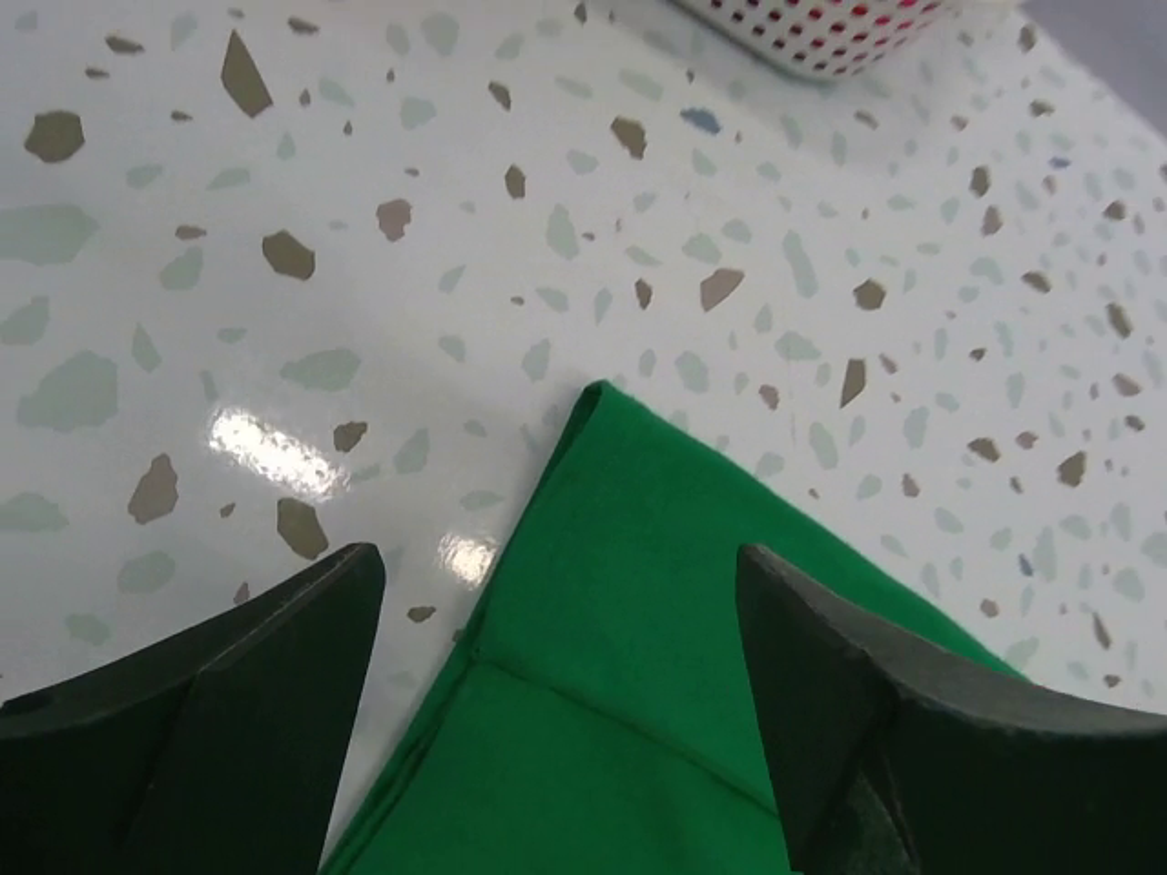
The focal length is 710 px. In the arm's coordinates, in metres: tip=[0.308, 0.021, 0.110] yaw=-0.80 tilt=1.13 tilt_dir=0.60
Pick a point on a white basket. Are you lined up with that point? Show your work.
White basket: at (815, 37)
Going straight down, the gripper lands at: (468, 586)
Gap right in the image ≈ 0.129 m
Gap up in the image ≈ 0.230 m
Image right, in the arm's axes = (cos(yaw), sin(yaw)) = (cos(-0.80), sin(-0.80)) = (0.697, -0.717)
Image up, in the arm's axes = (-sin(yaw), cos(yaw)) = (0.717, 0.697)
Move = gap right × image right + gap up × image up = 0.129 × (0.697, -0.717) + 0.230 × (0.717, 0.697) = (0.255, 0.068) m
New position = tip + move = (0.308, 0.021) + (0.255, 0.068) = (0.563, 0.089) m
Distance to move = √(0.255² + 0.068²) = 0.264 m
Lined up (within 0.02 m)? 0.264 ≥ 0.02, so no
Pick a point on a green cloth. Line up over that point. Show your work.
Green cloth: at (580, 739)
Going straight down, the gripper lands at: (468, 586)
Gap right in the image ≈ 0.040 m
Gap up in the image ≈ -0.050 m
Image right, in the arm's axes = (cos(yaw), sin(yaw)) = (cos(-0.80), sin(-0.80)) = (0.697, -0.717)
Image up, in the arm's axes = (-sin(yaw), cos(yaw)) = (0.717, 0.697)
Move = gap right × image right + gap up × image up = 0.040 × (0.697, -0.717) + (-0.050) × (0.717, 0.697) = (-0.008, -0.064) m
New position = tip + move = (0.308, 0.021) + (-0.008, -0.064) = (0.300, -0.043) m
Distance to move = √((-0.008)² + (-0.064)²) = 0.064 m
Lined up to begin with (within 0.02 m)? 0.064 ≥ 0.02, so no
